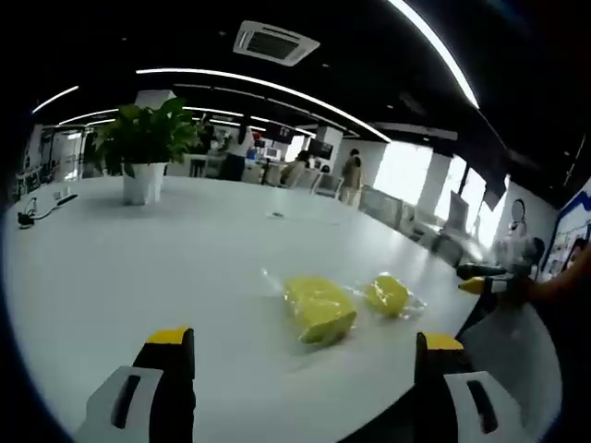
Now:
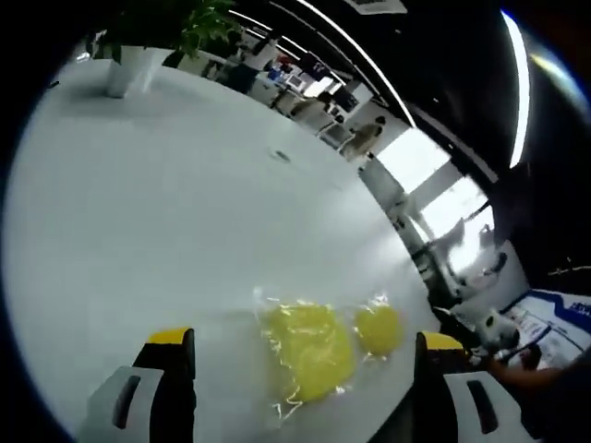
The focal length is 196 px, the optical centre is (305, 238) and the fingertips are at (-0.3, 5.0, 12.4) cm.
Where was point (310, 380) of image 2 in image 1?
[316, 315]
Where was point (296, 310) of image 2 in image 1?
[300, 280]
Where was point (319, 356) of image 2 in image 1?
[322, 302]
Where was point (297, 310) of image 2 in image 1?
[300, 280]
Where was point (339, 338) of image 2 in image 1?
[337, 291]
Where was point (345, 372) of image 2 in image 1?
[348, 309]
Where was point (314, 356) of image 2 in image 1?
[317, 302]
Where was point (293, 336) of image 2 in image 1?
[299, 293]
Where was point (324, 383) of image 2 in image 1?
[329, 316]
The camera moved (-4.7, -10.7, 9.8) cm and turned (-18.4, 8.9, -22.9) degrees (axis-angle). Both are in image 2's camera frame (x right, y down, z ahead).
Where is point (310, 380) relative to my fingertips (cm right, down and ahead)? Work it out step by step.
Match in image 1: (316, 315)
Lens distortion: too large to triangulate
Estimated depth: about 13.1 cm
Right of the camera: about 0.4 cm
Down from the camera: about 11.8 cm
From the fingertips = (right, down, depth) - fingertips = (0.4, 11.8, 13.1) - (-0.3, 5.0, 12.4) = (0.7, 6.8, 0.7) cm
Between the fingers? no
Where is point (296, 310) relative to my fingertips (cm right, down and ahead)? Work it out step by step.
Match in image 1: (300, 280)
Lens distortion: small
Corrected for the turn = (300, 280) rotated by (18.4, -8.9, 22.9) degrees = (266, 207)
Shift in y = 207 - 310 = -103 px
Pixels from centre = 207 - 238 = -31 px
Depth = (focal length * move down - pixels from centre * move ahead) / shift = (196 * (-10.7) - (-31) * 9.8) / (-103) = (-2097.2 - (-303.8)) / (-103) = -1793.4 / (-103) = 17.4 cm
Right of the camera: about -0.8 cm
Down from the camera: about 6.8 cm
From the fingertips = (right, down, depth) - fingertips = (-0.8, 6.8, 17.4) - (-0.3, 5.0, 12.4) = (-0.5, 1.8, 5.0) cm
Between the fingers? no
